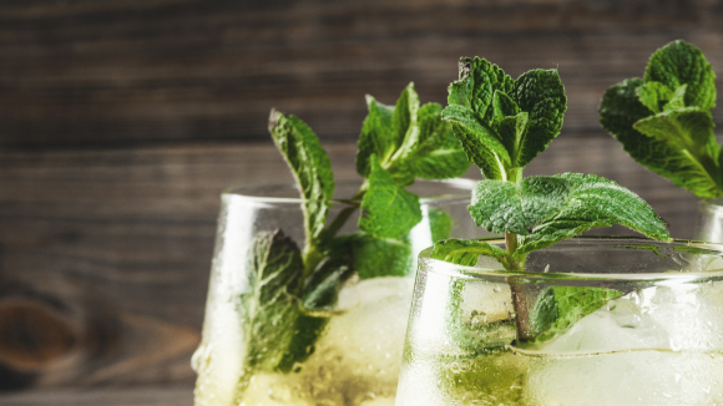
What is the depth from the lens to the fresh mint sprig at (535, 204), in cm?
51.6
